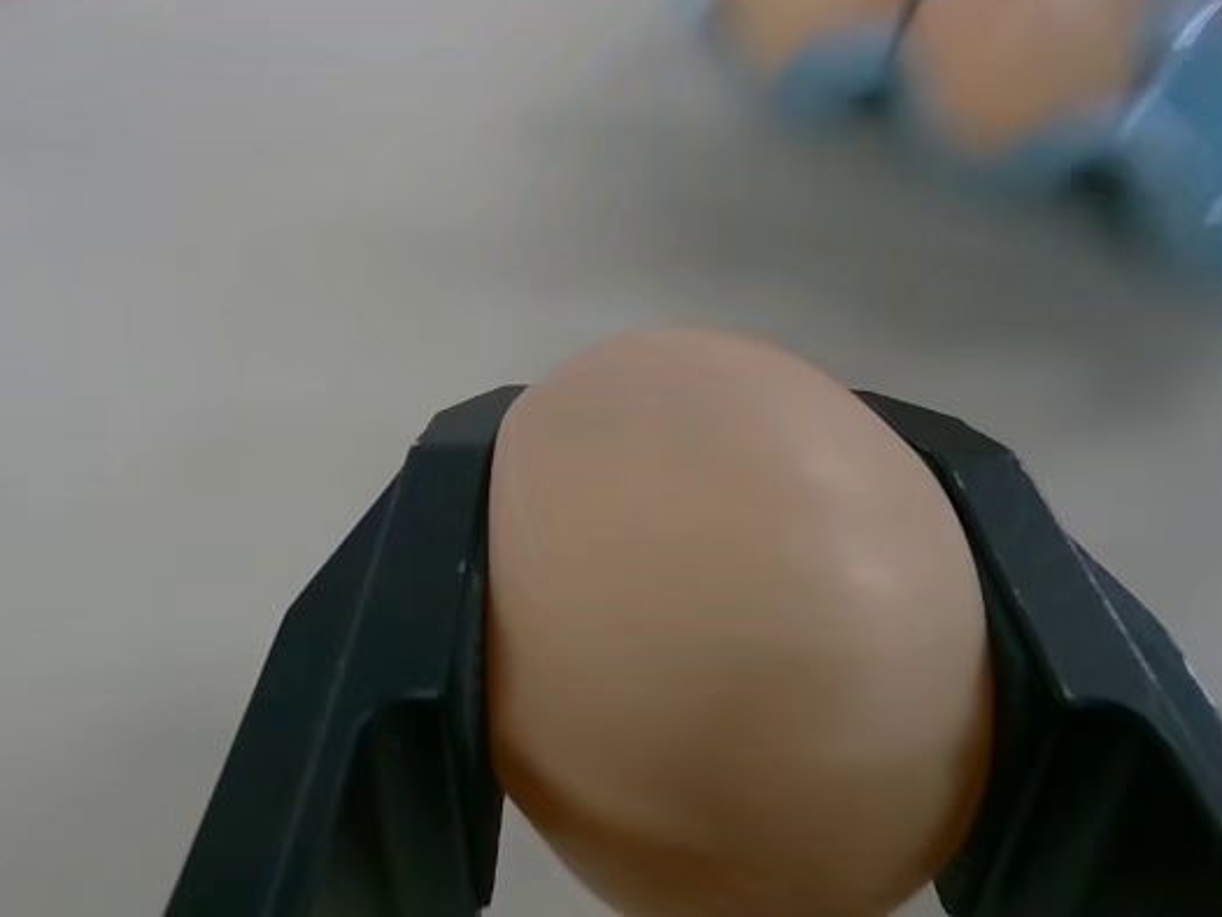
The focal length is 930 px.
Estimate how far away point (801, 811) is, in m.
0.056
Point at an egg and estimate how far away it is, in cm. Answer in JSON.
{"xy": [741, 659], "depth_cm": 5.7}
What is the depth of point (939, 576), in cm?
6.2
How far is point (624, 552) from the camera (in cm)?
6.2
